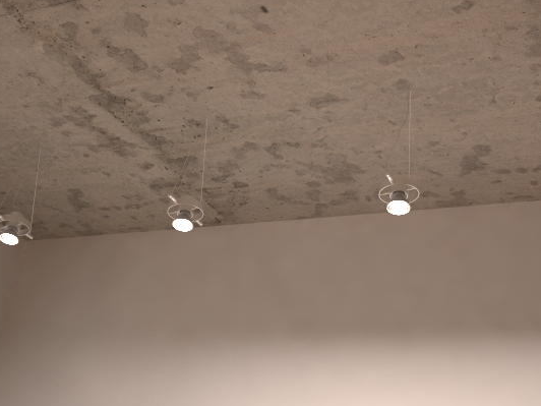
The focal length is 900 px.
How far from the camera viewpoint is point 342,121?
3.35m

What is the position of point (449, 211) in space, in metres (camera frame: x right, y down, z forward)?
(0.76, 0.04, 3.79)

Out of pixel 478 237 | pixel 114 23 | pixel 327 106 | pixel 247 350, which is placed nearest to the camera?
pixel 114 23

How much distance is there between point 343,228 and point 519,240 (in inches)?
31.3

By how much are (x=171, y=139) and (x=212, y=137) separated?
7.1 inches

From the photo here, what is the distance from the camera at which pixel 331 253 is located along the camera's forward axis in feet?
13.0

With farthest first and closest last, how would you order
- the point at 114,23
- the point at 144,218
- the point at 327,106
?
the point at 144,218, the point at 327,106, the point at 114,23

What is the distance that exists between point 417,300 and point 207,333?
99 centimetres

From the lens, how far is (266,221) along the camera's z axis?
4.19 meters

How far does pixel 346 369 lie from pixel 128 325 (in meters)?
1.17

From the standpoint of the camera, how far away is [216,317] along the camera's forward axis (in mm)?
4064

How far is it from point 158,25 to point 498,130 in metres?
1.26

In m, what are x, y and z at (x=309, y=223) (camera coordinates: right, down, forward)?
(0.18, 0.09, 4.09)

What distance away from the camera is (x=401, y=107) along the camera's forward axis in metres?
3.20

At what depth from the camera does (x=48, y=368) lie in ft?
14.3

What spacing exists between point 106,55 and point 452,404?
1817 mm

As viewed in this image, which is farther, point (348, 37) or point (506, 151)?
point (506, 151)

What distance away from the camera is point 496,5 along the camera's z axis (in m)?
2.66

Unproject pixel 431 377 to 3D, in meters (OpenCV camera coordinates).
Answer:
(0.63, 0.68, 3.47)

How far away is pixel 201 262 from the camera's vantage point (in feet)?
14.0

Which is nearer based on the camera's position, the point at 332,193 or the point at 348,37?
the point at 348,37

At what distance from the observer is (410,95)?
3.10 metres
